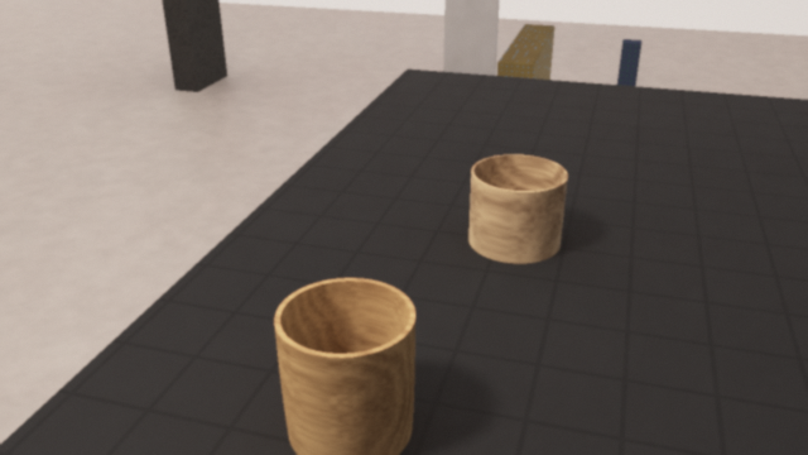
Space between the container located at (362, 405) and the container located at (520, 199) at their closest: 118 mm
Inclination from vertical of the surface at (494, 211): 0°
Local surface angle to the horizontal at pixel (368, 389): 90°
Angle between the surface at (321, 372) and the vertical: 0°
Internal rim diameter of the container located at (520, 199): 48 mm
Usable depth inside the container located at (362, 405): 48 mm
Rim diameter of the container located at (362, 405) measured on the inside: 45 mm
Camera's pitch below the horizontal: 27°
